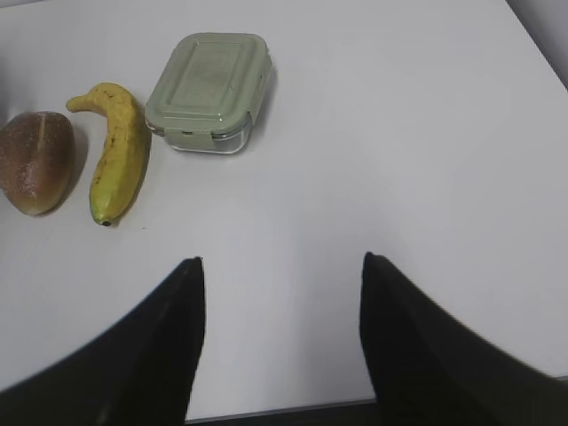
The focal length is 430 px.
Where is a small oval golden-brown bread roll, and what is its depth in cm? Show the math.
Pixel: (35, 161)
Endpoints: (38, 112), (38, 215)
Size in the image = 215 - 112 = 103 px
True size: about 10.2 cm
Distance from the camera = focal length * true size / size in the image = 430 * 10.2 / 103 = 42.6 cm
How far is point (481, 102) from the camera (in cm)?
45.4
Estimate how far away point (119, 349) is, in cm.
7.6
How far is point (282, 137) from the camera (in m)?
0.456
